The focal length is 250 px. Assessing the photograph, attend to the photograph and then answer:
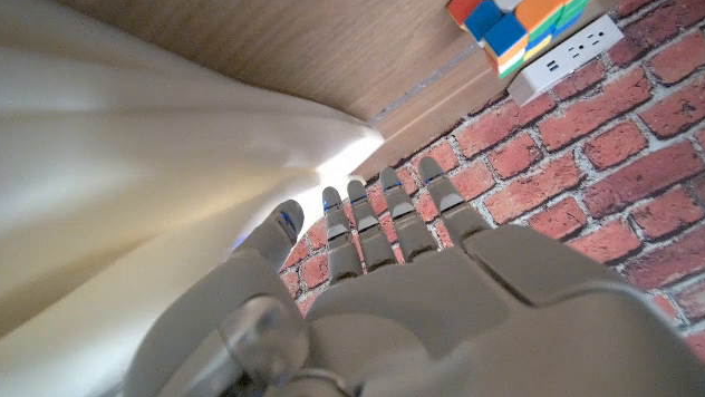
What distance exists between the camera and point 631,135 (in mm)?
461

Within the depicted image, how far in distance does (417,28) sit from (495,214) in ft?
1.402

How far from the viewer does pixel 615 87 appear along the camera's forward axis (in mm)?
472

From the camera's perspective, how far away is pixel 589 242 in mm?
469

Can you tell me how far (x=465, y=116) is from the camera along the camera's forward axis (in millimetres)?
530

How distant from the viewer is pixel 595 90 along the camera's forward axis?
480 mm

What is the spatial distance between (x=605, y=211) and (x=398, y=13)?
1.782 ft

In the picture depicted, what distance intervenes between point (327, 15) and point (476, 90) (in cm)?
35.0

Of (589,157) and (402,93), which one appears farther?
(589,157)

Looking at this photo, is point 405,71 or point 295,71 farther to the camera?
point 405,71

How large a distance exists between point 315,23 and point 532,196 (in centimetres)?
52.3

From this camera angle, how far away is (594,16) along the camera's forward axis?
38.8cm

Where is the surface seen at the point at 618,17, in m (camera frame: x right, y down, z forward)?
(0.482, -0.302, 0.471)

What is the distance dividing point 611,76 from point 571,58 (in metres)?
0.140

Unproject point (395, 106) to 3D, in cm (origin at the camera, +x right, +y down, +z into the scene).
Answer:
(4.8, -9.6, 28.5)

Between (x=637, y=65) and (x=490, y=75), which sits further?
(x=637, y=65)

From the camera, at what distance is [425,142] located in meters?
0.535

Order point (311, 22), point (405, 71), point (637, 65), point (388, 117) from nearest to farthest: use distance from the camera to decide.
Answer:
point (311, 22), point (405, 71), point (388, 117), point (637, 65)

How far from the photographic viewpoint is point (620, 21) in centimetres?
47.0

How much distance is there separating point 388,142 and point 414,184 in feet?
0.579

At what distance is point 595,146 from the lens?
47.4cm

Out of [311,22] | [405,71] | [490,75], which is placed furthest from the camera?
[490,75]

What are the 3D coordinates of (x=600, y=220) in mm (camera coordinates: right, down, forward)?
(454, 37, 466)
